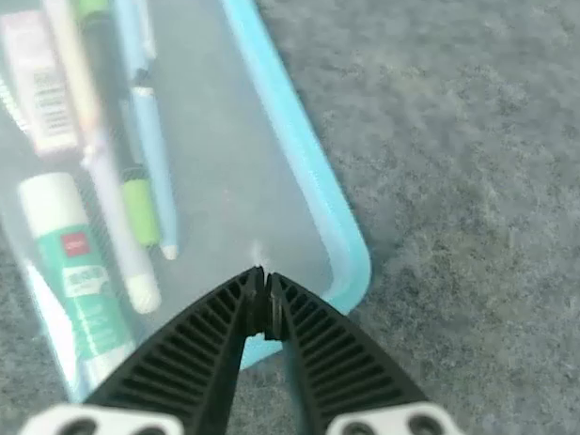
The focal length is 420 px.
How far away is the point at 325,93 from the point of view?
210 millimetres

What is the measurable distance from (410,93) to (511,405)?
16.1 centimetres

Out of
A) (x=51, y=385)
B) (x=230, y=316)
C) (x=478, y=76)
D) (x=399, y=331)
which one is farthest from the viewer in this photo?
(x=478, y=76)

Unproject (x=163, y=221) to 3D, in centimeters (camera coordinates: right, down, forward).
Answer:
(-5.4, 0.2, 18.1)

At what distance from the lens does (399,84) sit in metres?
0.221

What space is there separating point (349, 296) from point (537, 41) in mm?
192

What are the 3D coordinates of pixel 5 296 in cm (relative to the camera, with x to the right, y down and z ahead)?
(-10.9, 3.0, 16.4)

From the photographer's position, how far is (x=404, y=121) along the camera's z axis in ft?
0.712

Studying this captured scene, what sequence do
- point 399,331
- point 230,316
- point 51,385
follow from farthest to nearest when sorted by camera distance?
point 399,331
point 51,385
point 230,316

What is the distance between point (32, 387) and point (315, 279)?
0.386ft

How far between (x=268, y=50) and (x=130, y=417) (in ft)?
0.578

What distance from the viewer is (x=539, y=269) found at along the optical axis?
0.217 m

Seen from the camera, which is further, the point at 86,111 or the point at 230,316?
the point at 86,111

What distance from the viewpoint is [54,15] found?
0.615 ft

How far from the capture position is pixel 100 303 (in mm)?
171

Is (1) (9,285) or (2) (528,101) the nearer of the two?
(1) (9,285)

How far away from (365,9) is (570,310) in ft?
0.624

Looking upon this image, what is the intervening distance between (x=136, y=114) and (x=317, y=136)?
8.3 cm

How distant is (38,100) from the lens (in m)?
0.180

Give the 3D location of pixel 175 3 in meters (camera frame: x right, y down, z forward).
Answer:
(-0.054, -0.101, 0.201)

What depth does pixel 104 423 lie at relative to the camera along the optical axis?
7.3cm

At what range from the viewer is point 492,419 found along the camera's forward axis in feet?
0.646

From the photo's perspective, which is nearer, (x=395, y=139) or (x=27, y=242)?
(x=27, y=242)
